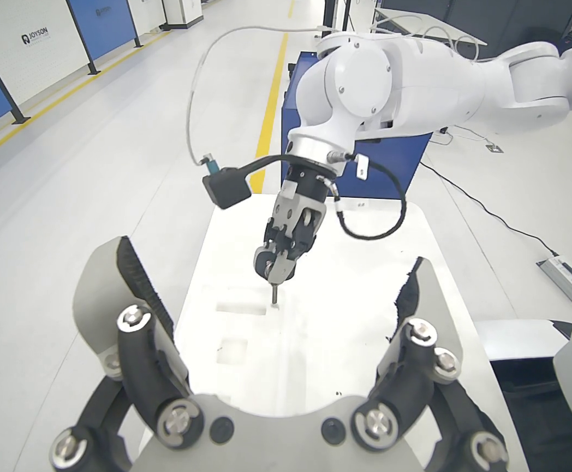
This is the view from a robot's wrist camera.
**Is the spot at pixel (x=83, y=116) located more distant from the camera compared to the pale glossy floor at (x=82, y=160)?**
yes

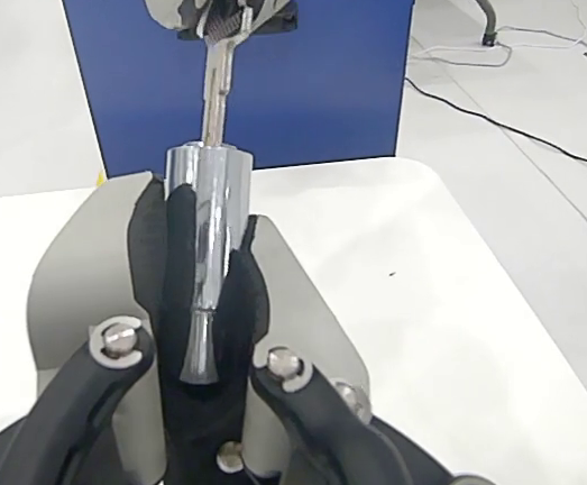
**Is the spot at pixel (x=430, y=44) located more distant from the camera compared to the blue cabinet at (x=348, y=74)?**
yes

